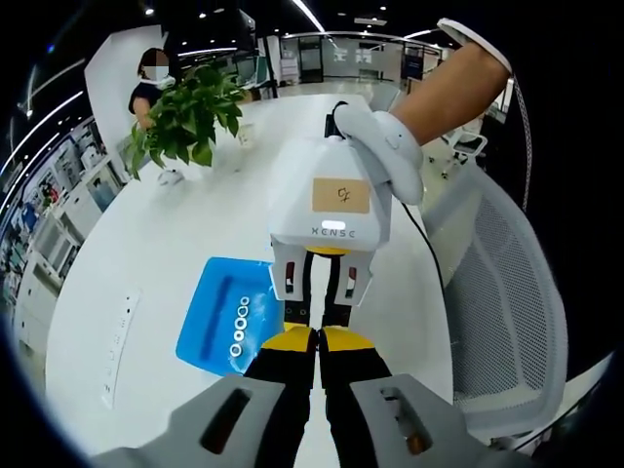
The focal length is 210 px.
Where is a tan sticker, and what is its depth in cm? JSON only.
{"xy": [334, 195], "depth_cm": 9.0}
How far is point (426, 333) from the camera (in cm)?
24.4
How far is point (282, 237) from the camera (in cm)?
9.5
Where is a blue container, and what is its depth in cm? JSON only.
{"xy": [230, 282], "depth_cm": 31.8}
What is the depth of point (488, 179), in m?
0.247
